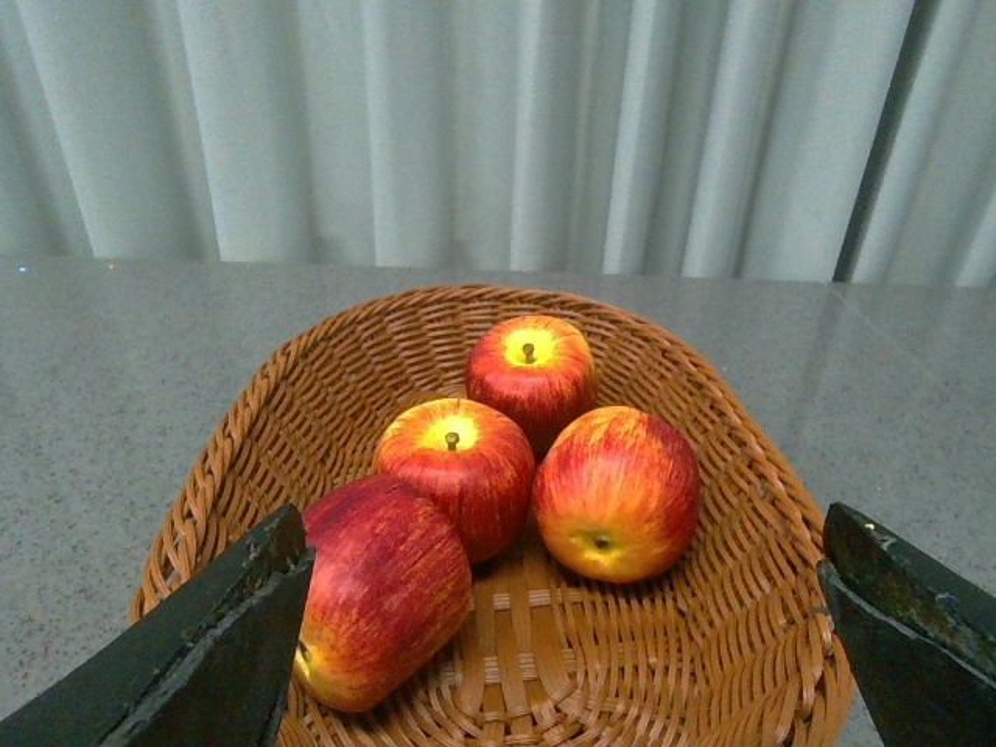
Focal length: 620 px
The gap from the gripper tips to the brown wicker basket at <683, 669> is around 0.166 m.
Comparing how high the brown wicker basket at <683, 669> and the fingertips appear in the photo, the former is lower.
